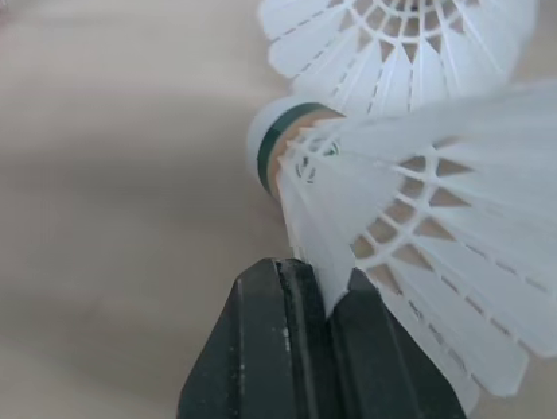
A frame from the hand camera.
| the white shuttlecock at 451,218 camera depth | 11.7 cm |
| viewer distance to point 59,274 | 13.3 cm |
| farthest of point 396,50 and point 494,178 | point 396,50 |
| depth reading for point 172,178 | 14.9 cm |
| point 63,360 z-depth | 11.5 cm |
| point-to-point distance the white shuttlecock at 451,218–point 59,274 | 9.6 cm |
